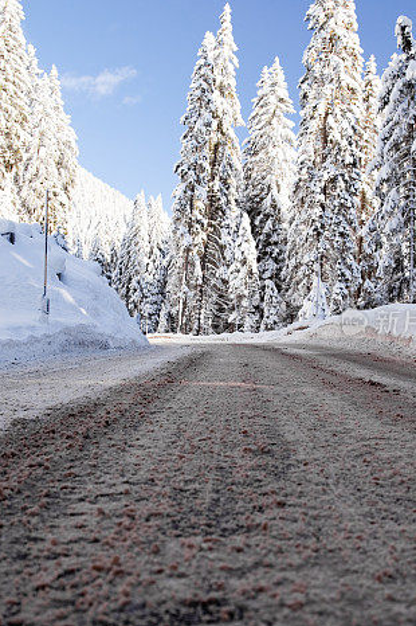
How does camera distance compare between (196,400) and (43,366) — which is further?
(43,366)

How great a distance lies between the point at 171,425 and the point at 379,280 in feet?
85.3

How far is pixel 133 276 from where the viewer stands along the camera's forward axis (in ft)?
183

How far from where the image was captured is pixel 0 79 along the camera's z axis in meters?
34.2

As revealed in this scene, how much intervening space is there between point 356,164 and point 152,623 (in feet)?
98.4

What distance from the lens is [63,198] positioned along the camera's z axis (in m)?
40.8

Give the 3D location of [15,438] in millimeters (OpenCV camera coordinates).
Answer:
(-1243, 811, 3355)

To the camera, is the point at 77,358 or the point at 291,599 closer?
the point at 291,599

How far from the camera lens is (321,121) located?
28335mm

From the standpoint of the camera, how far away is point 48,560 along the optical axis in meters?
1.68

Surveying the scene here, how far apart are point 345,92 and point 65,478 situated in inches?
1160

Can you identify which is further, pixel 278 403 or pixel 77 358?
pixel 77 358

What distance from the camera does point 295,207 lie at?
30.6m

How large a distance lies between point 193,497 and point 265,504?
0.31 m

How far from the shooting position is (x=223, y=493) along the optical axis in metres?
2.36

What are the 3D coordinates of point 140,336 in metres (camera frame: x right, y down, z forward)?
(-2.16, 0.75, 16.71)

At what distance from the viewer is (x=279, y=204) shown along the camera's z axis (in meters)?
35.0

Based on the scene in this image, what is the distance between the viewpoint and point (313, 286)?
28.0 meters

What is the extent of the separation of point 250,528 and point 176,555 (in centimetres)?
35

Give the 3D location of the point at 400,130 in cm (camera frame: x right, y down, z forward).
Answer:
(905, -854, 2512)

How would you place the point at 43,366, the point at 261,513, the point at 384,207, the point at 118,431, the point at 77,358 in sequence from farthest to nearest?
the point at 384,207, the point at 77,358, the point at 43,366, the point at 118,431, the point at 261,513

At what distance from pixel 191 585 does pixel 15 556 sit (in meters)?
0.61

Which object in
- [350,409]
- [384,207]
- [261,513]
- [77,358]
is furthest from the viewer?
[384,207]
